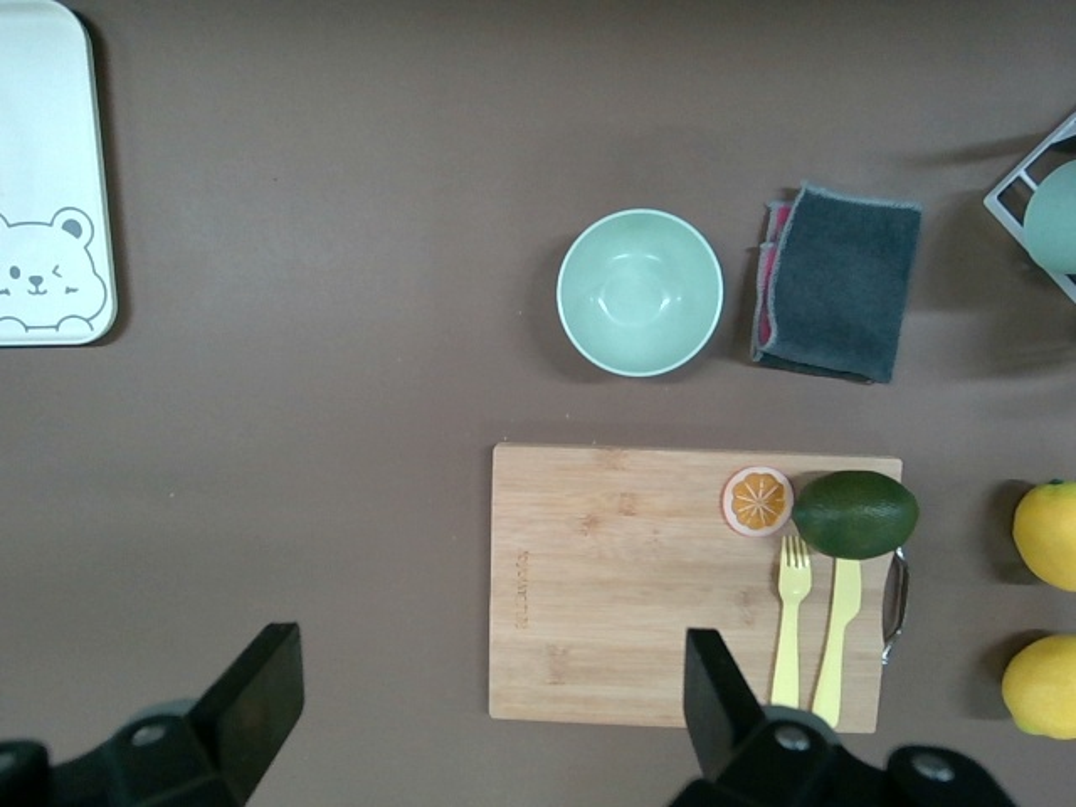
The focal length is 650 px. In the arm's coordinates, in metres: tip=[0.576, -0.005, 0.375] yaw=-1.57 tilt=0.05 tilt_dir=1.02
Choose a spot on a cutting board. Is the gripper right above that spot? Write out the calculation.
Cutting board: at (617, 555)
Where the gripper would land: (545, 438)
Offset right in the image: about 0.059 m
Offset up in the image: about -0.096 m
Image right, in the arm's axes = (cos(yaw), sin(yaw)) = (cos(-1.57), sin(-1.57)) = (0.001, -1.000)
Image up, in the arm's axes = (-sin(yaw), cos(yaw)) = (1.000, 0.001)
Move = offset right * image right + offset up * image up = 0.059 * (0.001, -1.000) + (-0.096) * (1.000, 0.001) = (-0.096, -0.059) m
Goal = tip + move = (0.576, -0.005) + (-0.096, -0.059) = (0.480, -0.064) m
Length of the move = sqrt((-0.096)^2 + (-0.059)^2) = 0.113 m
Lined up (within 0.02 m)? 0.113 >= 0.02, so no
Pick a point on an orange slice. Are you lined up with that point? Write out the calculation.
Orange slice: at (757, 500)
Where the gripper would land: (545, 438)
Offset right in the image: about 0.170 m
Offset up in the image: about -0.049 m
Image right, in the arm's axes = (cos(yaw), sin(yaw)) = (cos(-1.57), sin(-1.57)) = (0.001, -1.000)
Image up, in the arm's axes = (-sin(yaw), cos(yaw)) = (1.000, 0.001)
Move = offset right * image right + offset up * image up = 0.170 * (0.001, -1.000) + (-0.049) * (1.000, 0.001) = (-0.049, -0.170) m
Goal = tip + move = (0.576, -0.005) + (-0.049, -0.170) = (0.527, -0.175) m
Length of the move = sqrt((-0.049)^2 + (-0.170)^2) = 0.177 m
Lined up (within 0.02 m)? 0.177 >= 0.02, so no
